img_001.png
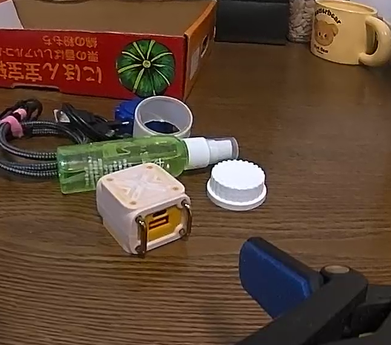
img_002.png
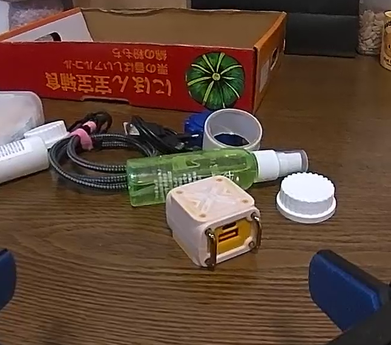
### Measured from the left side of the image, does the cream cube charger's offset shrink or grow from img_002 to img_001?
shrink

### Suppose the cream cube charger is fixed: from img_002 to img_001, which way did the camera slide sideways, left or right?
right

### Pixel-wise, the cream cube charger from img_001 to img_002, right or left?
right

